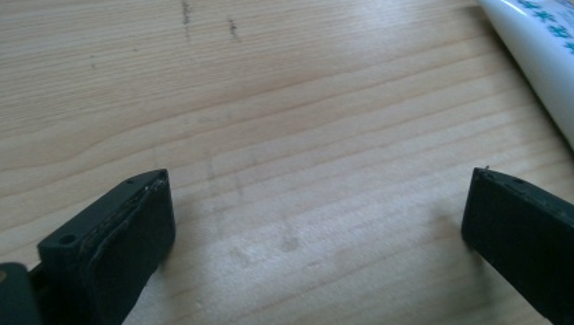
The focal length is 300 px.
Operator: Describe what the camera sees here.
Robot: Two black gripper fingers sit open over a light wood-grain surface, with part of a white item with a blue-green pattern at the top right.
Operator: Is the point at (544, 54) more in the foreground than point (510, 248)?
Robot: No
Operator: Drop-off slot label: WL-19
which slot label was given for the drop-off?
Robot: WL-19
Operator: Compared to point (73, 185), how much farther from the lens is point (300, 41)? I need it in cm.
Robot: Just about 3.0cm.
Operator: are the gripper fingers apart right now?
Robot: Yes, they're apart.
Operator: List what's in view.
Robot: Two dark gripper fingers, a pale wooden surface, and part of a white patterned object.
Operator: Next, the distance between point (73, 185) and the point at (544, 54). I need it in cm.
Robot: Roughly 17.8cm.
